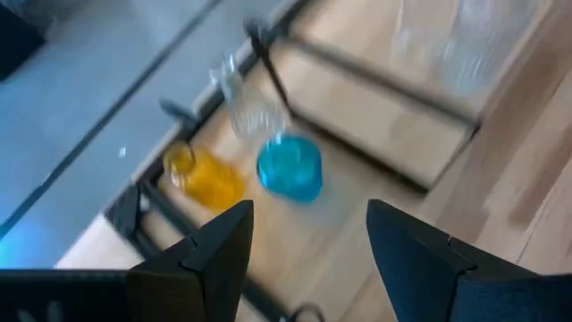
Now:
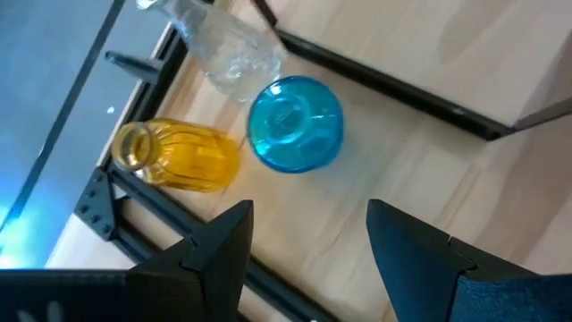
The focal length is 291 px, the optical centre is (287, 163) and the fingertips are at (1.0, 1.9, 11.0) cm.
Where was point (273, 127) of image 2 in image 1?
[274, 164]
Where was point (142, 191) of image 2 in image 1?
[163, 204]
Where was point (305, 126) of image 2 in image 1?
[296, 167]
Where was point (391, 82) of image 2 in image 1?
[360, 148]
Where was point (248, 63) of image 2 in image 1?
[263, 122]
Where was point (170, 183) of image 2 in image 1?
[195, 194]
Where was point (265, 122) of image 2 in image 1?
[270, 159]
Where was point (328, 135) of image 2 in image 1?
[310, 174]
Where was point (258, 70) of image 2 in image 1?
[269, 128]
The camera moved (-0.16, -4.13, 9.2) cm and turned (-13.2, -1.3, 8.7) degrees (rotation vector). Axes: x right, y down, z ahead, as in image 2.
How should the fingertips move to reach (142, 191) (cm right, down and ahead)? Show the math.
In image 1: (163, 204)
Lens distortion: small
Corrected for the turn = (163, 204) rotated by (13.2, 1.3, -8.7) degrees = (175, 154)
Parallax in y = 154 - 191 = -37 px
Pixels from centre = 154 - 163 = -9 px
Depth = (focal length * move down - pixels from centre * move ahead) / parallax = (291 * (-4.13) - (-9) * 9.2) / (-37) = (-1201.83 - (-82.8)) / (-37) = -1119.03 / (-37) = 30.2 cm
Right of the camera: about -15.2 cm
Down from the camera: about 3.0 cm
From the fingertips = (right, down, depth) - fingertips = (-15.2, 3.0, 30.2) - (1.0, 1.9, 11.0) = (-16.2, 1.1, 19.2) cm
If I closed now, would that point be between the fingertips? no
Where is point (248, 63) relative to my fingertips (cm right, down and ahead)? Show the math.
In image 1: (263, 122)
Lens distortion: small
Corrected for the turn = (263, 122) rotated by (13.2, 1.3, -8.7) degrees = (257, 54)
Parallax in x = 257 - 248 = 9 px, too small to triangulate
Depth by eye: about 26.0 cm
Right of the camera = (x - centre x) * depth / focal length = (248 - 287) * 26.0 / 291 = -3.5 cm
Down from the camera = (y - centre y) * depth / focal length = (63 - 163) * 26.0 / 291 = -8.9 cm
From the fingertips = (right, down, depth) - fingertips = (-3.5, -8.9, 26.0) - (1.0, 1.9, 11.0) = (-4.5, -10.8, 15.0) cm
If I closed now, would that point be between the fingertips? no
